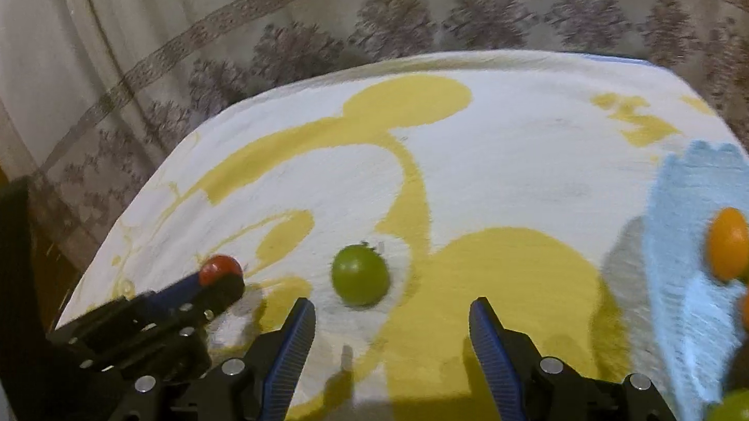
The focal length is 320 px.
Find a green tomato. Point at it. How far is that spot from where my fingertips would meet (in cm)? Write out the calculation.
Where the fingertips would meet: pixel (392, 311), depth ≈ 12.9 cm
Green tomato: pixel (359, 274), depth ≈ 17.4 cm
Forward = object depth − fingertip depth = 17.4 − 12.9 = 4.5 cm
Right of the fingertips ≈ -1.8 cm
Down from the fingertips ≈ -0.9 cm
Distance = √(forward² + right² + down²) = √(4.5² + (-1.8)² + (-0.9)²) = 4.9 cm
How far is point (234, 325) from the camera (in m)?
0.200
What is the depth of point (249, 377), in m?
0.072
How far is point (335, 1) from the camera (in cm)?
38.6
